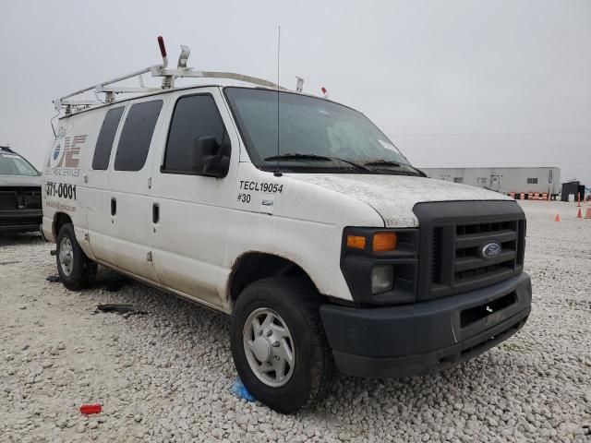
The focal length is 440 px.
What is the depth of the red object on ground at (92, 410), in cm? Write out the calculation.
Edge pixels: (79, 410), (102, 408)
Real size ≈ 14.4 cm
Apparent size = sqrt((102 - 79)^2 + (410 - 408)^2) = 23 px
Depth = focal length * real size / apparent size = 440 * 14.4 / 23 = 275.5 cm
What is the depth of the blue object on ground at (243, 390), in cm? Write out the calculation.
Edge pixels: (235, 379), (252, 402)
Real size ≈ 19.7 cm
Apparent size = sqrt((252 - 235)^2 + (402 - 379)^2) = 29 px
Depth = focal length * real size / apparent size = 440 * 19.7 / 29 = 298.9 cm
